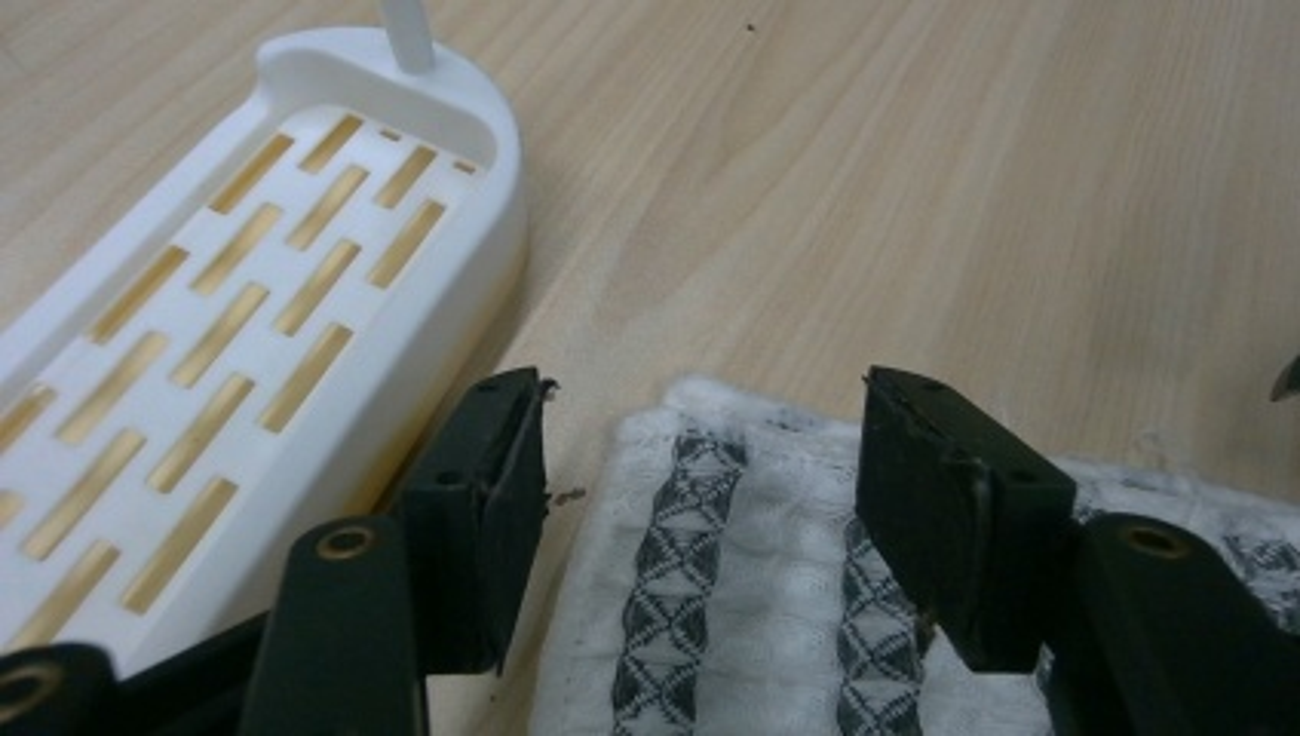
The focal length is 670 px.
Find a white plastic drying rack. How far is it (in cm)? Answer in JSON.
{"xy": [231, 360], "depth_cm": 11.4}
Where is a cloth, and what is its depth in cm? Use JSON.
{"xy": [734, 621], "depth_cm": 10.9}
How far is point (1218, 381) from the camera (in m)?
0.144
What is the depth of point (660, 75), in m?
0.168
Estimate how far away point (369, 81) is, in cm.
12.8
